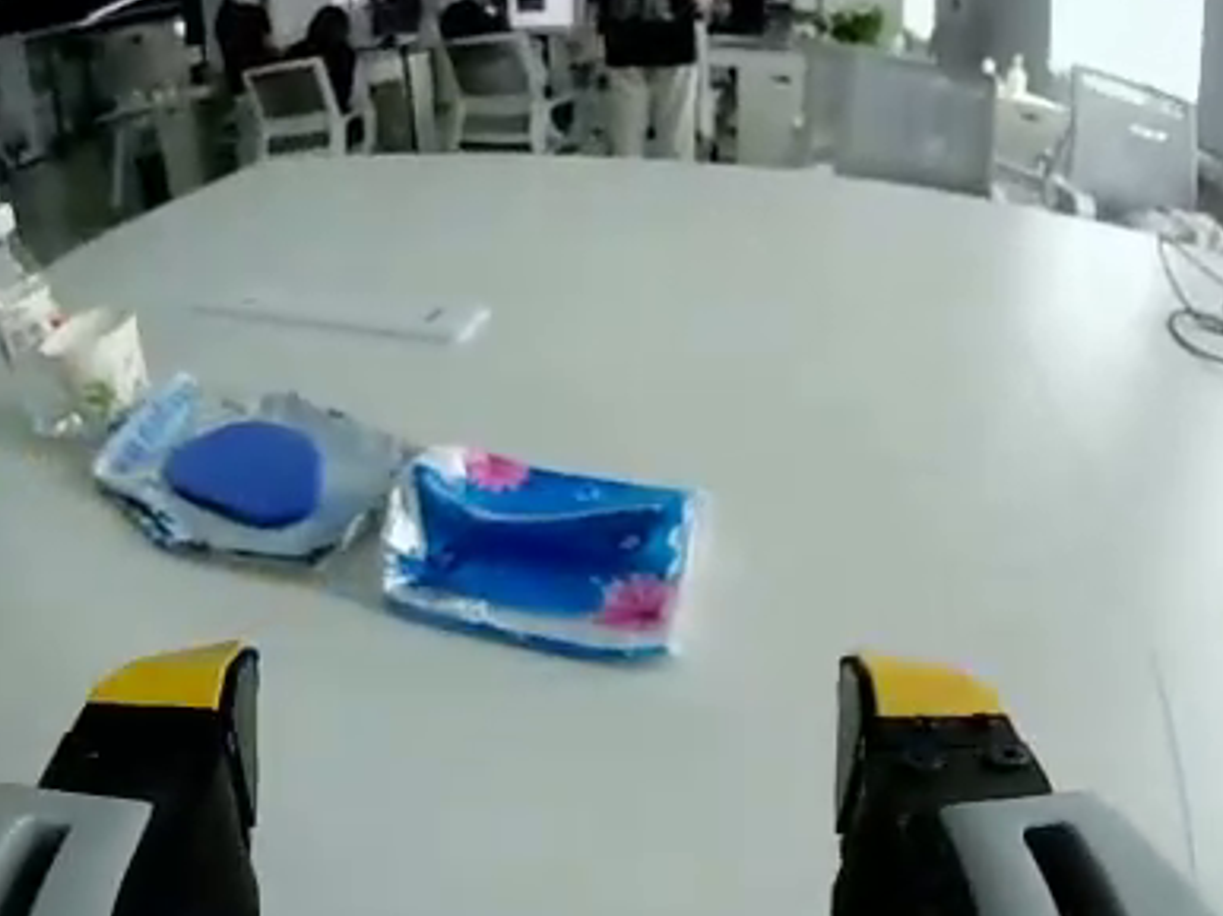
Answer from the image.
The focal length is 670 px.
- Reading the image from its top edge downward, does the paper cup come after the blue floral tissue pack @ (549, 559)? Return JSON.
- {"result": "no"}
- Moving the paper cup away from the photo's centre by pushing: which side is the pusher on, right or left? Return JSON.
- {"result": "right"}
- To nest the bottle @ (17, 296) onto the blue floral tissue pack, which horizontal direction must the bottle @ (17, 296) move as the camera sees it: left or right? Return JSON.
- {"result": "right"}
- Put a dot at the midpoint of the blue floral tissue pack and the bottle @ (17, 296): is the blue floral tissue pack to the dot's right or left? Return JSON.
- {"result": "right"}
